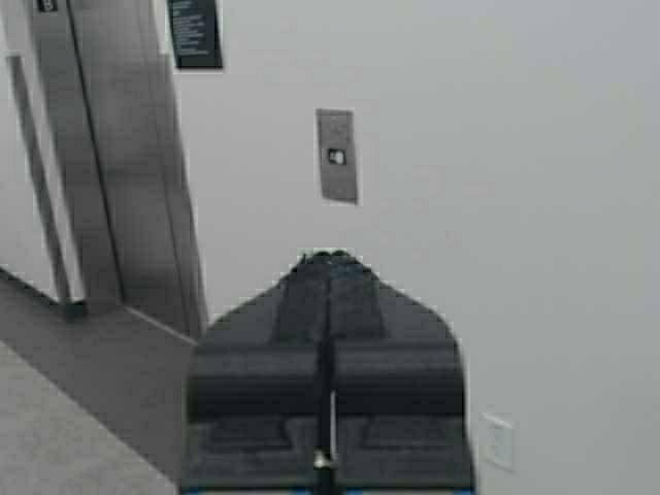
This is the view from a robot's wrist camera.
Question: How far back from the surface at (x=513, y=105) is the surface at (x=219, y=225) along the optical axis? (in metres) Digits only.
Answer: 0.72

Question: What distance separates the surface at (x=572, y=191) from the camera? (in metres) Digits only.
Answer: 1.08

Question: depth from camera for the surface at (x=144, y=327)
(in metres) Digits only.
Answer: 2.83

